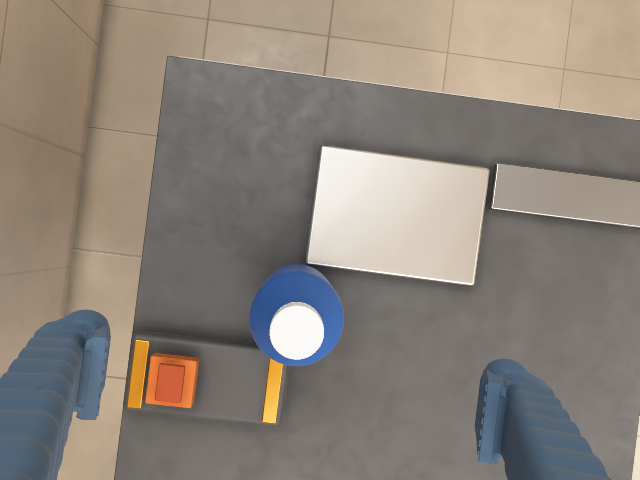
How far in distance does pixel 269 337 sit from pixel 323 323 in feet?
0.155

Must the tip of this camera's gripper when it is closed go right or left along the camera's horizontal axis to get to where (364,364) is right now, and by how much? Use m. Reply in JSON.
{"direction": "right", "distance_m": 0.065}

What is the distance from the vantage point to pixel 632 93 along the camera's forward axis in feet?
5.093

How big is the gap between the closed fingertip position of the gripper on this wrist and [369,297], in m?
0.363

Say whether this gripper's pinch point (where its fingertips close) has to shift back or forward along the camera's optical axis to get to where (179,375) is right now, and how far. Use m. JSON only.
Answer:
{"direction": "forward", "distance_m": 0.300}

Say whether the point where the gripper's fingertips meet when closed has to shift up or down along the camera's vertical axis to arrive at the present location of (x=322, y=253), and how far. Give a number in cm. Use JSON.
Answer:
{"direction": "up", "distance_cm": 5.8}

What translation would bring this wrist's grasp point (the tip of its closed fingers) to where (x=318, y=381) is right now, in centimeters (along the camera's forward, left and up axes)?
(35.4, -1.1, -9.2)

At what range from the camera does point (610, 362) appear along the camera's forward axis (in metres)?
0.662

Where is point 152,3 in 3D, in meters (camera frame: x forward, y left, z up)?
(1.496, 0.451, 0.637)

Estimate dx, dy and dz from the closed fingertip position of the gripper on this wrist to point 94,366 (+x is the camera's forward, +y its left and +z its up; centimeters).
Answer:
(-4.6, 8.8, 1.7)

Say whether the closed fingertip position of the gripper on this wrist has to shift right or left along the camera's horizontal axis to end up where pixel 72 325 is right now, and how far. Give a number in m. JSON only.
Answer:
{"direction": "left", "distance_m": 0.105}

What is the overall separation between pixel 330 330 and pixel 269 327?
53mm

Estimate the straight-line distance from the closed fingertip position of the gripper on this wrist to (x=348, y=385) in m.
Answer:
0.371

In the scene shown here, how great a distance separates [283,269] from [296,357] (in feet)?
0.499

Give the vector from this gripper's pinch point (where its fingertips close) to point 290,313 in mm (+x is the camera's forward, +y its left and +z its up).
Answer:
(133, 10, 17)

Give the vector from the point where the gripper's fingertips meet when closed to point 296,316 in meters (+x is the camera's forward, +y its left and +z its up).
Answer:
(0.133, 0.005, 0.015)

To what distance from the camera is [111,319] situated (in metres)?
1.493

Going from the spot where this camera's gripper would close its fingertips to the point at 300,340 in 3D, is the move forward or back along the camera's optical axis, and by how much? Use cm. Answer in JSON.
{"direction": "forward", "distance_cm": 13.3}

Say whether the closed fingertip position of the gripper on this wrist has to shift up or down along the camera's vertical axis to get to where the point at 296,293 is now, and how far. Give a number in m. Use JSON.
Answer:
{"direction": "up", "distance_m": 0.028}

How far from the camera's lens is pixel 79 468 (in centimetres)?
149.0
